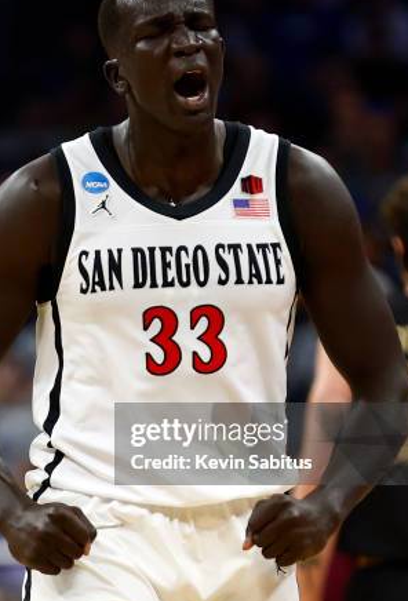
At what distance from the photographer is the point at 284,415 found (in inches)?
305

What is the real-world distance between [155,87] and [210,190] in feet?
1.02

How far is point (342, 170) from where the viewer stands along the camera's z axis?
19.8m

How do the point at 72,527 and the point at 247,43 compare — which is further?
the point at 247,43

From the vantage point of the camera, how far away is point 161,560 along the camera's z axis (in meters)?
7.27

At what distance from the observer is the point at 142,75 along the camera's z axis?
25.2 ft

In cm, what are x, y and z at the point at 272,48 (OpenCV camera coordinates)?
(45, -166, 2202)

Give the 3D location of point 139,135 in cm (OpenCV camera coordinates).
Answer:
(-15, -39, 793)

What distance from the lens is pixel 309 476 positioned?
888 cm

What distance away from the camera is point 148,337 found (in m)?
7.47

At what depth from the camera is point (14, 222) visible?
24.7 ft

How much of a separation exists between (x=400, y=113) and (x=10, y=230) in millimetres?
13259

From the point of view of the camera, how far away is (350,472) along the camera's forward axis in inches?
296

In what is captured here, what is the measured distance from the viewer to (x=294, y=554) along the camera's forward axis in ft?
23.1

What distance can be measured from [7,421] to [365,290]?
9424mm

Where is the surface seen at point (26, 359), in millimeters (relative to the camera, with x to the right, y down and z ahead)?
(-957, 316, 18007)

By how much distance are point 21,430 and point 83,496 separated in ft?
31.5

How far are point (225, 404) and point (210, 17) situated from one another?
90cm

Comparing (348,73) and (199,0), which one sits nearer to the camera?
(199,0)

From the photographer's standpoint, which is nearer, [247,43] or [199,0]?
[199,0]

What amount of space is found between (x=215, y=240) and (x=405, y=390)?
583 millimetres
